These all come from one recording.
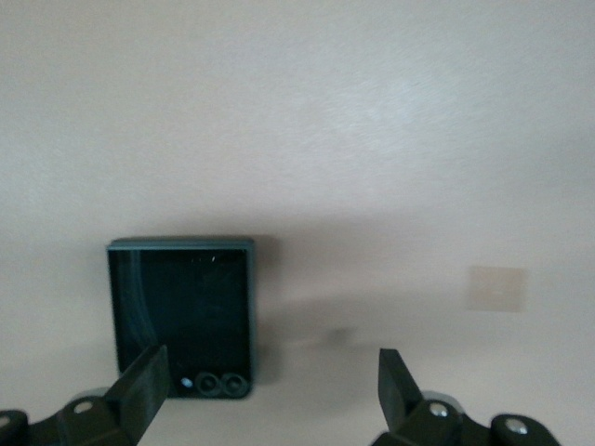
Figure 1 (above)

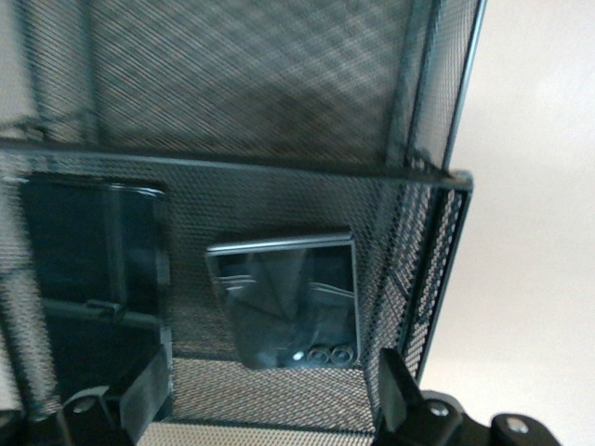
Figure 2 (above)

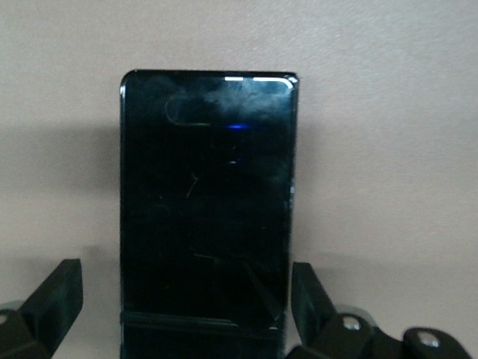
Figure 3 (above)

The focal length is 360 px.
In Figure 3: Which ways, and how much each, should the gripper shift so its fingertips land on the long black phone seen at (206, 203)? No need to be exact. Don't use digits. Right by one centimetre; up by four centimetres; back by two centimetres
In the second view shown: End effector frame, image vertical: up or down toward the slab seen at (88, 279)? Up
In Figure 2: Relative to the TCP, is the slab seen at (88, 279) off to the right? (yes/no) No
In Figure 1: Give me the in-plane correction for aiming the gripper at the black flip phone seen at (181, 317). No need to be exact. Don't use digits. Left by five centimetres; up by one centimetre
